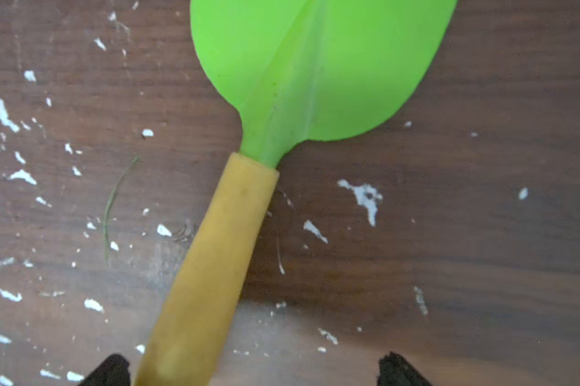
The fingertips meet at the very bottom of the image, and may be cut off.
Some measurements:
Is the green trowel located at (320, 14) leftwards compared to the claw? no
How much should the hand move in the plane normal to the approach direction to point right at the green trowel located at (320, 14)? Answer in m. 0.02 metres right and 0.09 metres up.
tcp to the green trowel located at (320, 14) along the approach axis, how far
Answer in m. About 0.05 metres.
